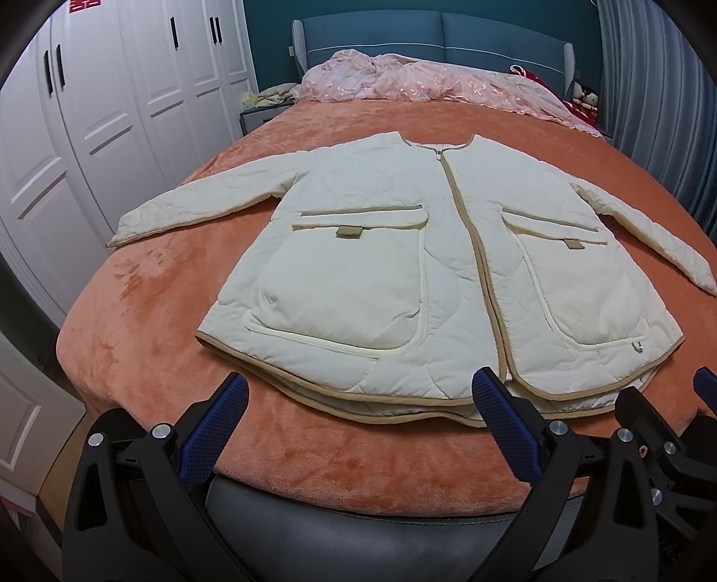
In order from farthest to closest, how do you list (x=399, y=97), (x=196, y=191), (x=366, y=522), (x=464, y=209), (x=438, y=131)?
(x=399, y=97) > (x=438, y=131) > (x=196, y=191) > (x=464, y=209) > (x=366, y=522)

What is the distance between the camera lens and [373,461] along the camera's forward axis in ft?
0.541

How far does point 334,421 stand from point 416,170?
0.396 meters

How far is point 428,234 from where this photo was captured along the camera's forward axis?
29.3 centimetres

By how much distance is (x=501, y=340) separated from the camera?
0.627 ft

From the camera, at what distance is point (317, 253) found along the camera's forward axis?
27.2 centimetres

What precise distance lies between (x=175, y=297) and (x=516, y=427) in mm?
340

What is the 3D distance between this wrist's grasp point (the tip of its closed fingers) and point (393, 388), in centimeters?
5.5

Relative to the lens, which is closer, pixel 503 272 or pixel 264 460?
pixel 264 460

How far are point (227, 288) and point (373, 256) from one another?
0.481 feet

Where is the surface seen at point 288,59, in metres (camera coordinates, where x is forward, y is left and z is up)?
(1.423, 0.506, 1.679)

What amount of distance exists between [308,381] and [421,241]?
18.2 cm

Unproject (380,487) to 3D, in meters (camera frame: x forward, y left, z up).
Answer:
(0.153, -0.015, -0.134)

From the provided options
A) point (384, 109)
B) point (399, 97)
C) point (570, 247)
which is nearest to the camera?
point (570, 247)

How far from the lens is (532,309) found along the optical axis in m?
0.208

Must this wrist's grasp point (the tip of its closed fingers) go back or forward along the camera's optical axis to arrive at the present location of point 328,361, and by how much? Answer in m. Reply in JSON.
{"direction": "forward", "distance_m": 0.059}

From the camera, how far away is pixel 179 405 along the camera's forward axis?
0.187 m

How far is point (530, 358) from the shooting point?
0.575 ft

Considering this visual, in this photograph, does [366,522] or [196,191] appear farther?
[196,191]

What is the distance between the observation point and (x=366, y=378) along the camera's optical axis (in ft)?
0.587

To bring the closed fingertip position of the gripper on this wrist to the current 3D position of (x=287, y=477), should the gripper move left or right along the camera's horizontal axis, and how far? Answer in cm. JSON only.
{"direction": "left", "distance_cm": 5.0}

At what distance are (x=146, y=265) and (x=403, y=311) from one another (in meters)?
0.380

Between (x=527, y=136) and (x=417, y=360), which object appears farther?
(x=527, y=136)

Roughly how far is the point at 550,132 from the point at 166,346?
4.375 feet

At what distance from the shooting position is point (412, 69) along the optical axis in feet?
3.568

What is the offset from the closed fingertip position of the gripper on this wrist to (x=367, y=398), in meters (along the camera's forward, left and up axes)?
(0.040, -0.006, -0.035)

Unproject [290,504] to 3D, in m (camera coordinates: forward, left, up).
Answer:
(0.154, 0.050, -0.157)
